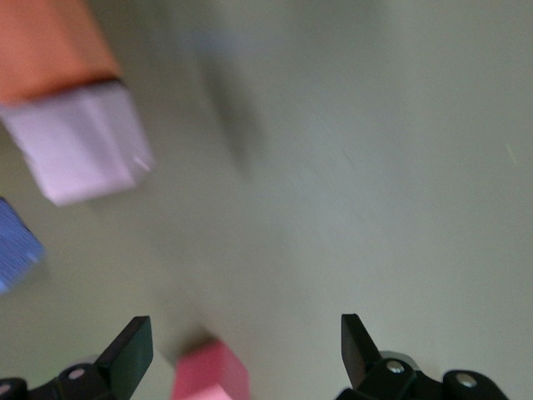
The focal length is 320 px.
The distance separating the pink block at 210,374 from the fingertips is 19.6 centimetres.
Laterally, the orange cube at 54,50 lies away from the gripper tips by 11.3 centimetres left.
Ignoring sideways offset, the orange cube at 54,50 is ahead of the fingertips along the approach axis by 4.0 centimetres.
